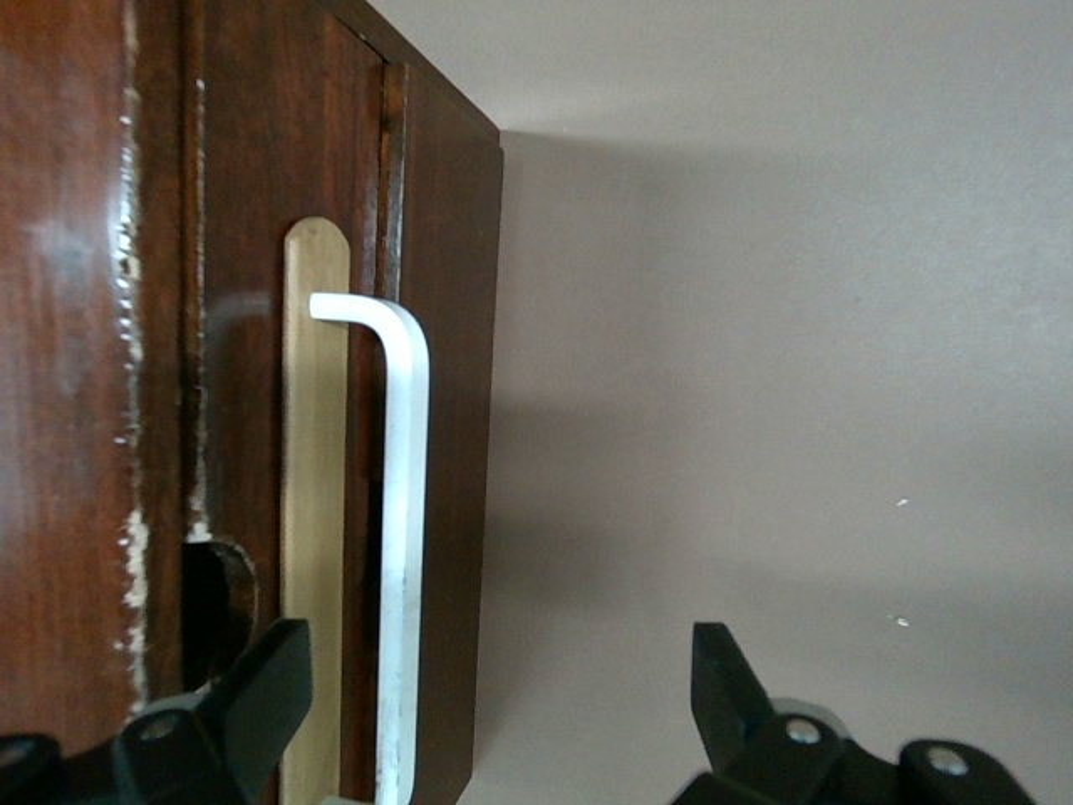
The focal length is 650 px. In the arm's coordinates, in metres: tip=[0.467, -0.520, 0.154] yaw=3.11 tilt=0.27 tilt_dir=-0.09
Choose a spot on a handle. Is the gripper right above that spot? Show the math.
Handle: pixel (403, 503)
Going straight down, the gripper lands at: (610, 509)
Offset right in the picture ≈ -0.030 m
Offset up in the picture ≈ 0.036 m
Picture right, in the arm's axes = (cos(yaw), sin(yaw)) = (cos(3.11), sin(3.11)) = (-1.000, 0.032)
Picture up, in the arm's axes = (-sin(yaw), cos(yaw)) = (-0.032, -1.000)
Move = offset right × picture right + offset up × picture up = -0.030 × (-1.000, 0.032) + 0.036 × (-0.032, -1.000) = (0.029, -0.037) m
Target = tip + move = (0.467, -0.520) + (0.029, -0.037) = (0.496, -0.557) m
Distance to move = √(0.029² + (-0.037)²) = 0.047 m
Lined up (within 0.02 m)? 0.047 ≥ 0.02, so no
